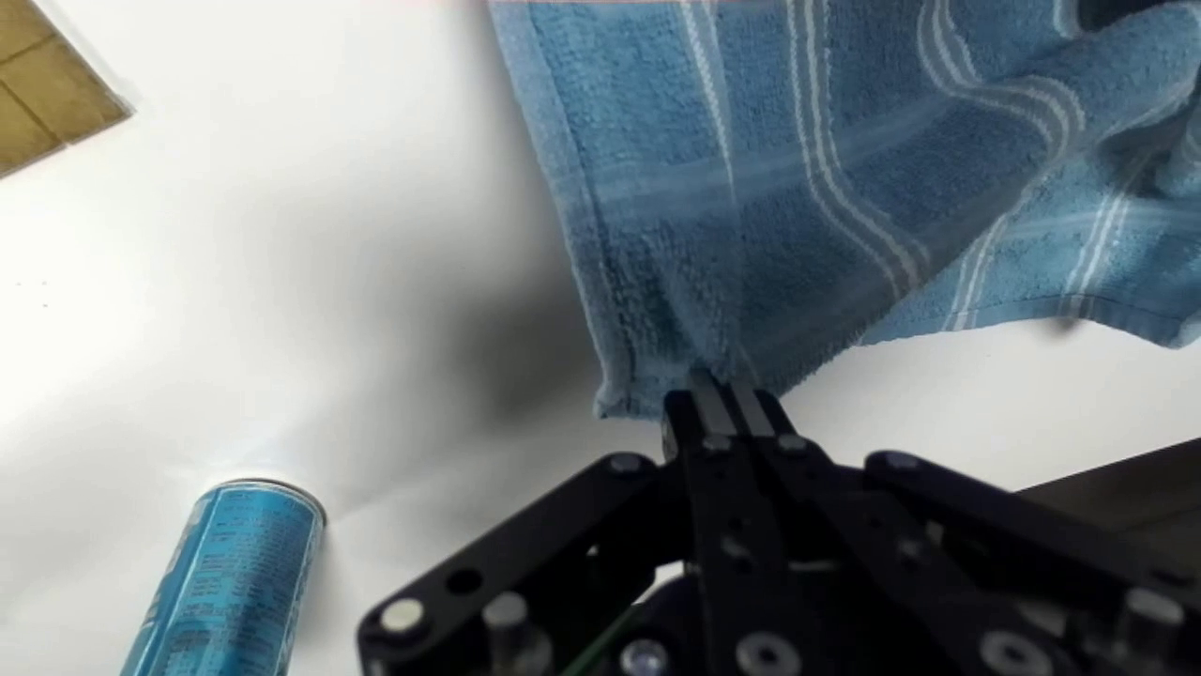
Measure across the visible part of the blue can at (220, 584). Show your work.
Physical span ~ 6.2 cm
Edge pixels: (166, 570), (300, 605)
Span in pixels = sqrt((300 - 166)**2 + (605 - 570)**2) = 138 px
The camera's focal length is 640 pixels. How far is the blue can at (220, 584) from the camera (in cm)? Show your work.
Depth = focal length * physical span / span in pixels = 640 * 6.2 / 138 = 28.8 cm
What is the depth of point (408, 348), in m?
0.292
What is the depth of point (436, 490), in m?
0.357
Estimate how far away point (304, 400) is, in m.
0.305
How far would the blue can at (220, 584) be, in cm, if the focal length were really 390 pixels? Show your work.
Depth = focal length * physical span / span in pixels = 390 * 6.2 / 138 = 17.5 cm
